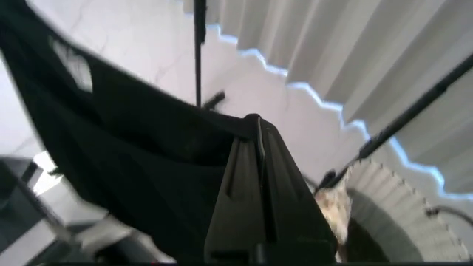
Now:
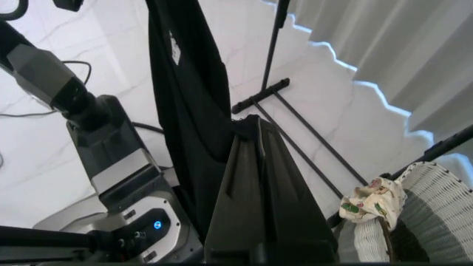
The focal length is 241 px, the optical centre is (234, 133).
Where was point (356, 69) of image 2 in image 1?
[287, 73]
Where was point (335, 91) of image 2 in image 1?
[271, 98]
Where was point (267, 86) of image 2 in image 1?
[202, 105]
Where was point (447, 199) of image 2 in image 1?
[386, 191]
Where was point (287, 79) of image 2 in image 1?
[222, 92]
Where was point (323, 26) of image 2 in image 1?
[248, 32]
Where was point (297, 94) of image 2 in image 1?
[234, 105]
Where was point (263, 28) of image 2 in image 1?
[190, 42]
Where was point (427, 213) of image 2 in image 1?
[372, 208]
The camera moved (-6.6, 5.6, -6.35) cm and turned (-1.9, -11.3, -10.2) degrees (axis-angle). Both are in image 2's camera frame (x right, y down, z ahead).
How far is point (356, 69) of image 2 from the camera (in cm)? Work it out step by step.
In image 1: (287, 73)
Lens distortion: small
Corrected for the turn = (287, 73) rotated by (1.9, 11.3, 10.2) degrees = (352, 75)
Shift in y = 75 - 69 = 6 px, too small to triangulate
Estimated depth ≈ 141.6 cm
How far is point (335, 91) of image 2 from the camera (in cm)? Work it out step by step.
In image 1: (271, 98)
Lens distortion: small
Corrected for the turn = (271, 98) rotated by (1.9, 11.3, 10.2) degrees = (329, 100)
Shift in y = 100 - 91 = 9 px, too small to triangulate
Estimated depth ≈ 140.4 cm
